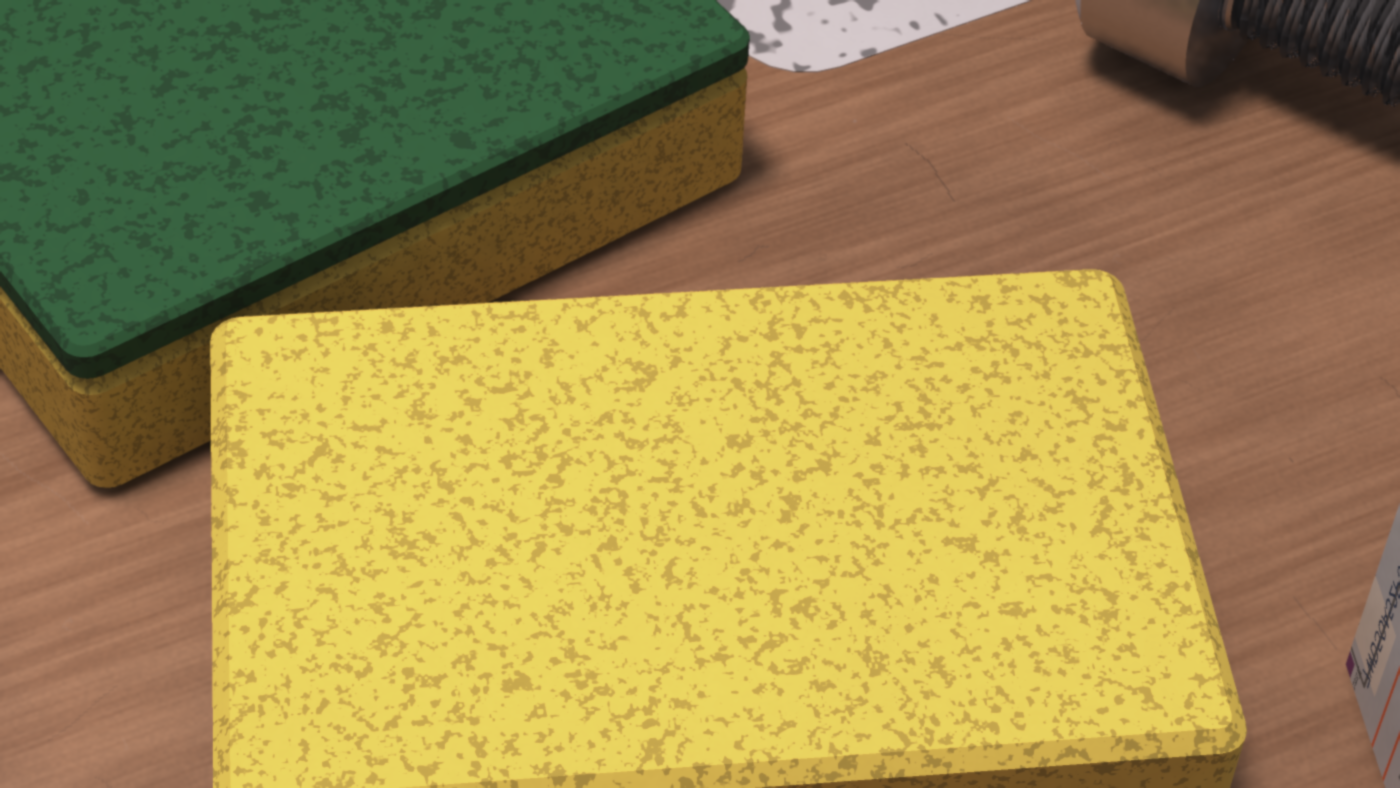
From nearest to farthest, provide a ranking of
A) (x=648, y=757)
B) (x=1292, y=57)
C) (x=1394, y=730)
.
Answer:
(x=648, y=757), (x=1394, y=730), (x=1292, y=57)

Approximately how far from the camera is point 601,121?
1.304 ft

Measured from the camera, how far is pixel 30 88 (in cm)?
39.5

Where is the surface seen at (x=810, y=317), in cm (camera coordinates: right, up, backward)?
(1.4, 0.9, -36.9)

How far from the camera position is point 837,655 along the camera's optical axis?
13.20 inches

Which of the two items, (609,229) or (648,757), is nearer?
(648,757)

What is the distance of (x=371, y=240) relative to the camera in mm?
384

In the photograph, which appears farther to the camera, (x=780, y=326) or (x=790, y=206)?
(x=790, y=206)

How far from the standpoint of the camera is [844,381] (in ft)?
1.19

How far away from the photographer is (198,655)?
370mm

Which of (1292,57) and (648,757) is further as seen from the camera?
(1292,57)

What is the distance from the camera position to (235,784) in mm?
321

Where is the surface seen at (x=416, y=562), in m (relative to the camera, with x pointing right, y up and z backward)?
(-0.032, -0.019, -0.342)

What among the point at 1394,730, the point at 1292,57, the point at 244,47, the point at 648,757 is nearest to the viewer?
the point at 648,757

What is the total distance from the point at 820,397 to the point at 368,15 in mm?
91

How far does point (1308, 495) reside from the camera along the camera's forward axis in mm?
393

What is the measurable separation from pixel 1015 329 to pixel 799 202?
0.07m

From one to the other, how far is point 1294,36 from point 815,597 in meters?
0.14

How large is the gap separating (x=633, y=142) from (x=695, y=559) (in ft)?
0.27

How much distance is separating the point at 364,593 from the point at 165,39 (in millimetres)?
100

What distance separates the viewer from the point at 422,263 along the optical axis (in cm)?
39.3

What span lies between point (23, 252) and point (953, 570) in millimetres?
124

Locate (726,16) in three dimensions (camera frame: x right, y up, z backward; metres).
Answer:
(0.004, 0.052, -0.409)
